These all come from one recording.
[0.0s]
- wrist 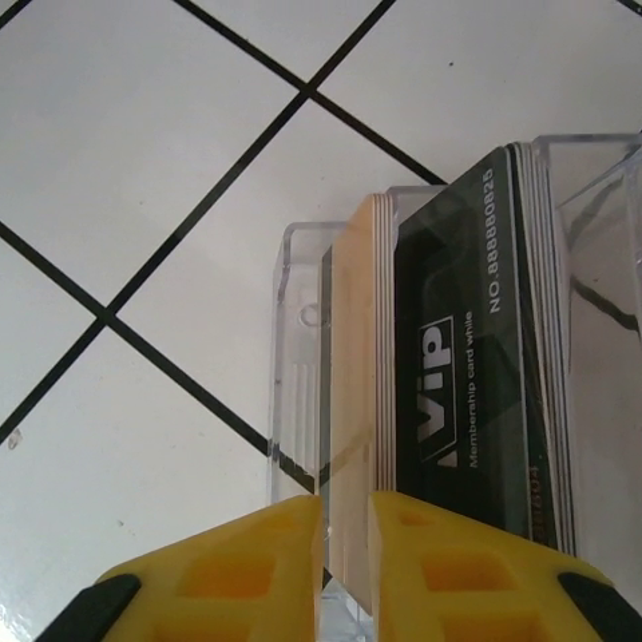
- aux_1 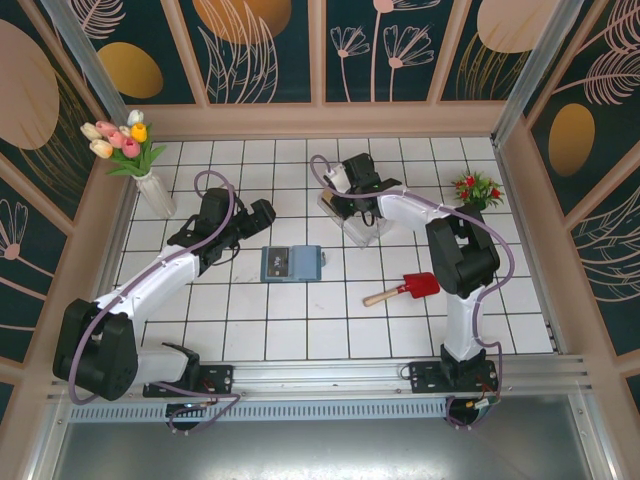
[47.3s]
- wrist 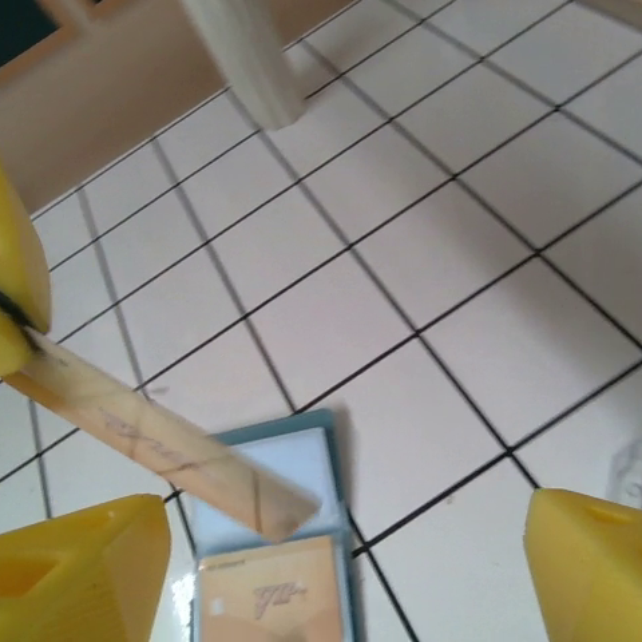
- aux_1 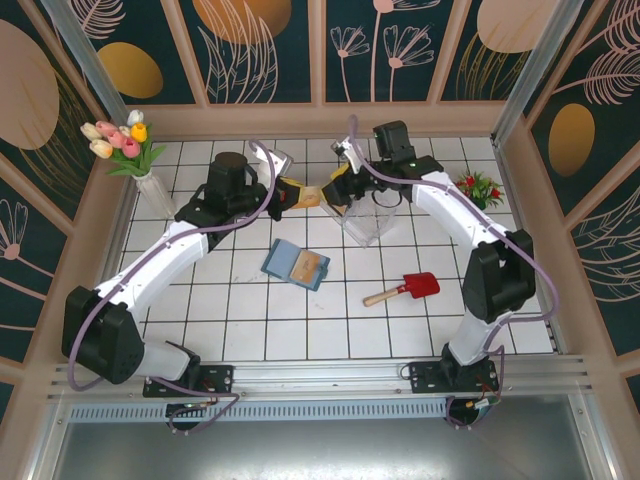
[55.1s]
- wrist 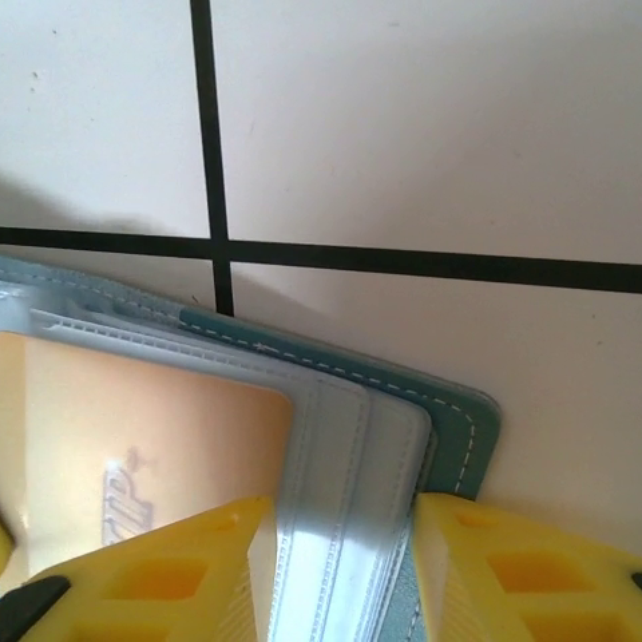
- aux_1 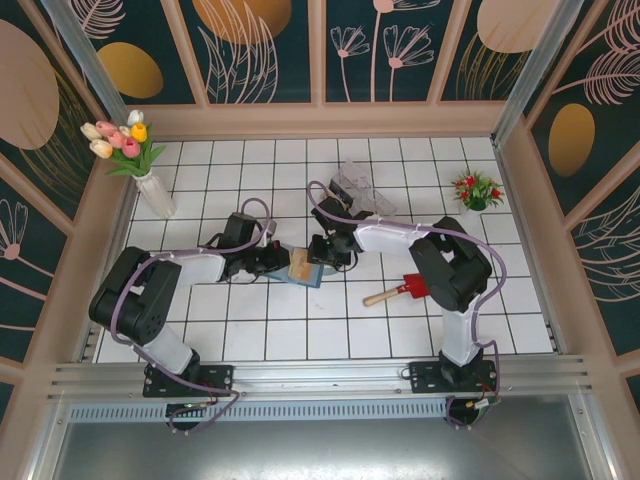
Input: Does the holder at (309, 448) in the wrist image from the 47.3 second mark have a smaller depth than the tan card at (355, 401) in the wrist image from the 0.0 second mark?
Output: nope
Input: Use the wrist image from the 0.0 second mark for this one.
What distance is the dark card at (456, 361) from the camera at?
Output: 9.6 centimeters
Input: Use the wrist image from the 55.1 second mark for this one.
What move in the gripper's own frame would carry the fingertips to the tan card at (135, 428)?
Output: left 3.8 centimeters, up 1.4 centimeters, forward 0.8 centimeters
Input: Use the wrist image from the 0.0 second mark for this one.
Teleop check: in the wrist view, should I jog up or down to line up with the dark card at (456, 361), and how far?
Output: up 2.4 centimeters
